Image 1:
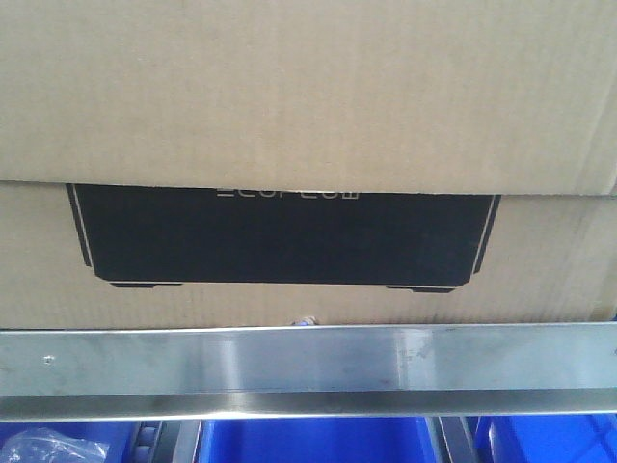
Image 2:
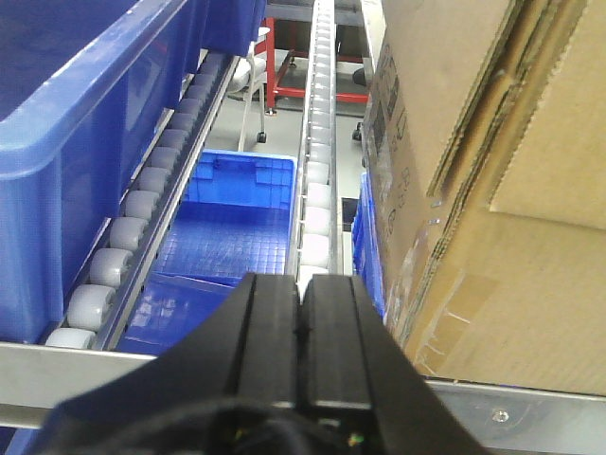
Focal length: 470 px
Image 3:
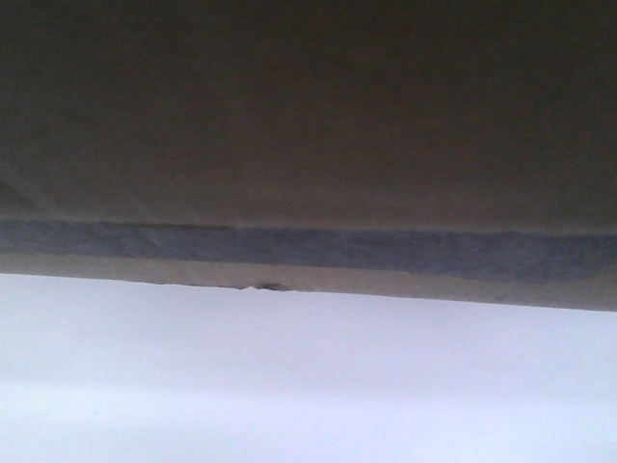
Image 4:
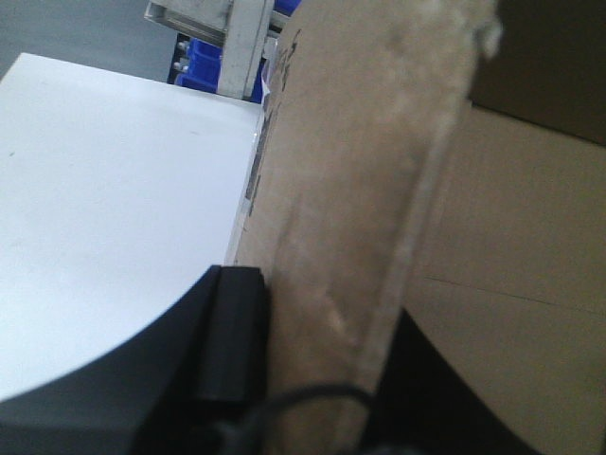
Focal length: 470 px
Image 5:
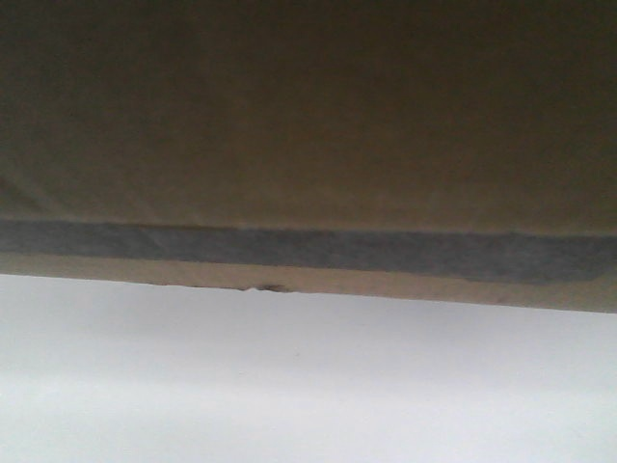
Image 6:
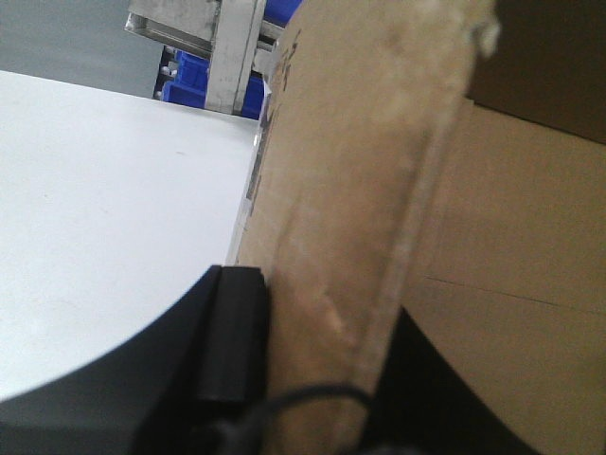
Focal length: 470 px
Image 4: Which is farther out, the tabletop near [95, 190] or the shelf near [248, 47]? the shelf
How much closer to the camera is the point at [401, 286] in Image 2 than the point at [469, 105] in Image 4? 5.9 cm
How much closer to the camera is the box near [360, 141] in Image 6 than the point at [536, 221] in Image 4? 26.9 cm
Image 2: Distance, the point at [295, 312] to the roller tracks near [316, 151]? roughly 42.4 cm
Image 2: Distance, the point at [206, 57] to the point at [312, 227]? roughly 41.1 cm
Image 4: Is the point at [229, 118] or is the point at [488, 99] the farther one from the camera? the point at [229, 118]
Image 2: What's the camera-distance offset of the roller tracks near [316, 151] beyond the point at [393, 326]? roughly 21.7 cm
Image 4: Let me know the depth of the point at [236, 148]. roughly 73.2 cm
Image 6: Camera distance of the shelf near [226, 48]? roughly 69.5 cm
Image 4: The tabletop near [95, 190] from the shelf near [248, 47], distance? roughly 31.6 cm
